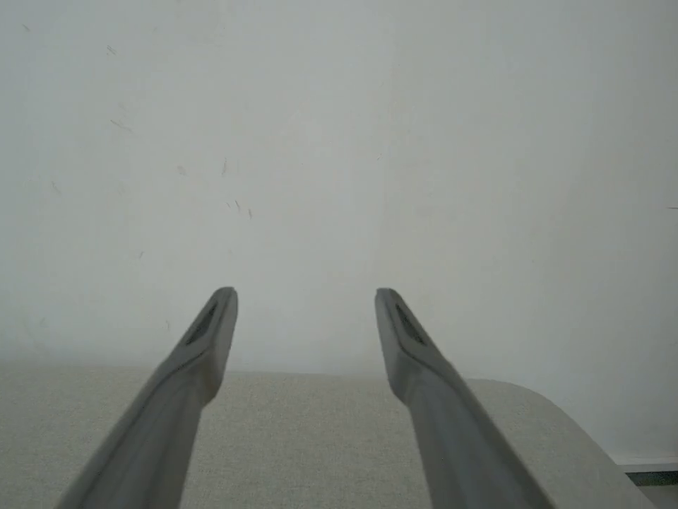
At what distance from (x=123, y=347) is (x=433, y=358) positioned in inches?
26.47

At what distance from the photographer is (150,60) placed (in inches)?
17.52

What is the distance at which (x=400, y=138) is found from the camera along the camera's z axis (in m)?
0.490

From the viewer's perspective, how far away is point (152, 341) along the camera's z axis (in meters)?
0.591

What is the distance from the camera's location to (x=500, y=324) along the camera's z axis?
594 millimetres

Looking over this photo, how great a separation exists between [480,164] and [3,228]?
75.3 cm

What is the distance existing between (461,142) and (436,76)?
9.4 cm

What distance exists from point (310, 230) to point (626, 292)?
1.661 ft

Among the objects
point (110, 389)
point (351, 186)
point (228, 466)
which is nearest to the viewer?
point (228, 466)

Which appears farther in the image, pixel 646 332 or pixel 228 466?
pixel 646 332

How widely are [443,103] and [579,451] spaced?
43.3 cm

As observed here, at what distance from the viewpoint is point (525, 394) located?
46.5cm

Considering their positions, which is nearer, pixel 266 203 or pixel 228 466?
pixel 228 466

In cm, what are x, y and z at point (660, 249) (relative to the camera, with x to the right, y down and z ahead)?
(48.7, -0.7, 55.2)

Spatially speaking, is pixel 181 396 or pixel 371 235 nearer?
pixel 181 396

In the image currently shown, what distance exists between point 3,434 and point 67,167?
14.45 inches

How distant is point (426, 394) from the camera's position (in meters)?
0.075

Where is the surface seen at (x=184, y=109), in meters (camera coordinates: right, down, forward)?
(-0.215, -0.203, 0.466)

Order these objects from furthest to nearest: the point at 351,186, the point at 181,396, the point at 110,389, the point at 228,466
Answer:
the point at 351,186, the point at 110,389, the point at 228,466, the point at 181,396

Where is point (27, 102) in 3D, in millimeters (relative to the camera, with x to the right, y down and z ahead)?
(-450, -221, 452)

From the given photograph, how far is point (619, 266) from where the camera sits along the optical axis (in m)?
0.561

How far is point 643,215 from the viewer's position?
0.535 m

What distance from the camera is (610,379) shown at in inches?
24.61
